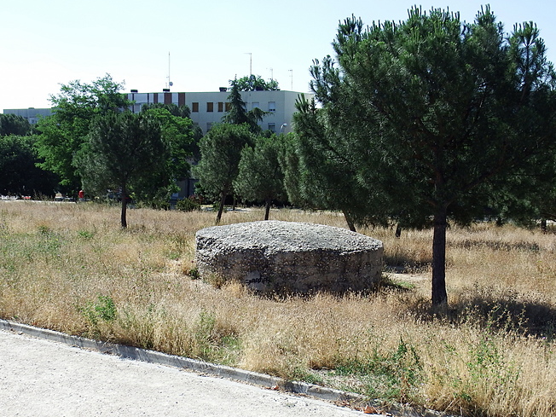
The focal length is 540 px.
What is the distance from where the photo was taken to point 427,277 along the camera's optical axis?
12271 millimetres

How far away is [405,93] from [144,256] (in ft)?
23.9

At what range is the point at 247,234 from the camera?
34.3 ft

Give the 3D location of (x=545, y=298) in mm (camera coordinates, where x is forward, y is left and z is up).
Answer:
(9717, -4858, -1626)

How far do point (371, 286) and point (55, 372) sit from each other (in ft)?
21.0

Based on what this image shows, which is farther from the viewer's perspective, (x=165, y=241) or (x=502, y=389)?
(x=165, y=241)

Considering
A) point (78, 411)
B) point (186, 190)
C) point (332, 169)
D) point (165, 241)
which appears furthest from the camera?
point (186, 190)

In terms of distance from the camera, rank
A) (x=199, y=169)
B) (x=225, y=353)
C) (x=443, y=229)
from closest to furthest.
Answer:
(x=225, y=353) < (x=443, y=229) < (x=199, y=169)

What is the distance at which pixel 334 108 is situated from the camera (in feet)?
30.6

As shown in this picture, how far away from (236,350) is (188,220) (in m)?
17.1

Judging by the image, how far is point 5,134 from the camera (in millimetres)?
78894

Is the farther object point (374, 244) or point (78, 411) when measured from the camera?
point (374, 244)

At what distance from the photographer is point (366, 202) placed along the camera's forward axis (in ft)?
36.2

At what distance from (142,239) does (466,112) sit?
10171mm

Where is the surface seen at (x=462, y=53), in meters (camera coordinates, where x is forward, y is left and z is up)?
(8.02, -2.78, 2.34)

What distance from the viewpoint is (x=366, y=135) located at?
8.50 metres

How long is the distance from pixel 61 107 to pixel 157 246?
3418 centimetres

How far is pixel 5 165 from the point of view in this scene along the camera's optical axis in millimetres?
50114

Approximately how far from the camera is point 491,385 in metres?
4.51

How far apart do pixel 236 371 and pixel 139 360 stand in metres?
1.17

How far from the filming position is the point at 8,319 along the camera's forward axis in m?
7.11

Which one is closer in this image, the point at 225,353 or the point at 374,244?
the point at 225,353

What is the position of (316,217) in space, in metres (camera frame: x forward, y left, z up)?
(26.40, -1.91, -0.46)
